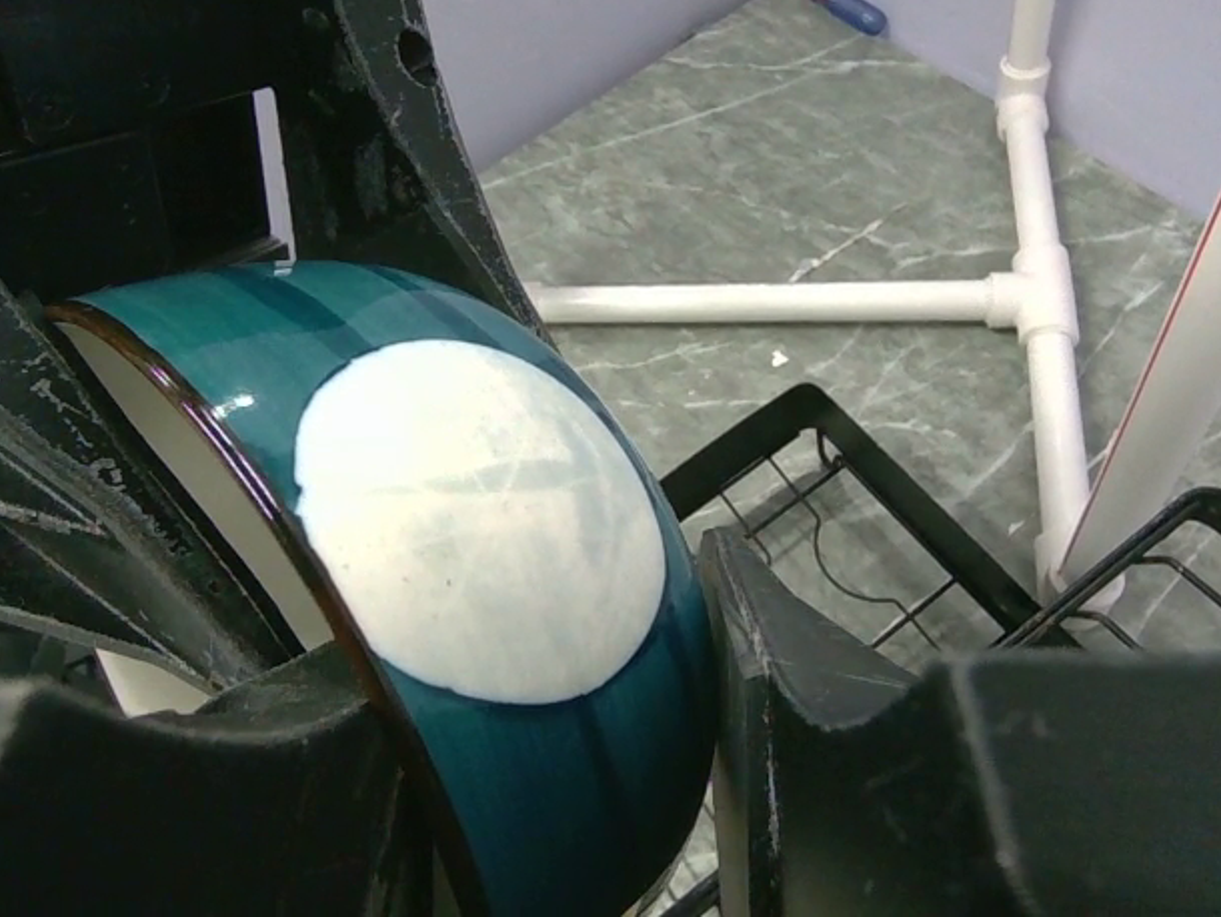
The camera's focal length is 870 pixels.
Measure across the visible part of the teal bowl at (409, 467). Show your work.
True span: about 8.6 cm
Edges: (260, 264), (672, 857)
Span in pixels = sqrt((672 - 260)^2 + (857 - 264)^2) = 722 px
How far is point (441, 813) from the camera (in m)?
0.082
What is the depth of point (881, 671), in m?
0.082
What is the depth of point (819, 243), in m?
0.620
